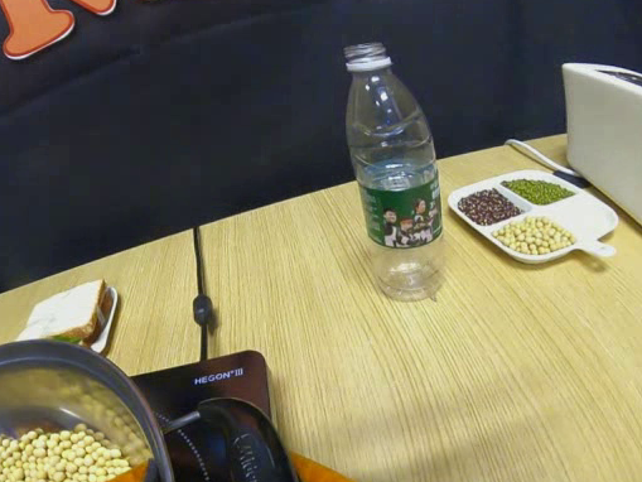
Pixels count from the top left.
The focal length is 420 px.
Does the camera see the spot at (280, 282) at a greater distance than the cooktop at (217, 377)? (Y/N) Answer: Y
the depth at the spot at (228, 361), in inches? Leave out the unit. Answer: 9.8
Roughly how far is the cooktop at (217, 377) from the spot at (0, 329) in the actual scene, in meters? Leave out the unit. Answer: 0.410
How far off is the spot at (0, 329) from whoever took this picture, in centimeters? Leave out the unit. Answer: 41.0
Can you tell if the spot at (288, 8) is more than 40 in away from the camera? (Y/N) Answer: N
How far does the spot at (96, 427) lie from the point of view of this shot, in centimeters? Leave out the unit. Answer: 17.0
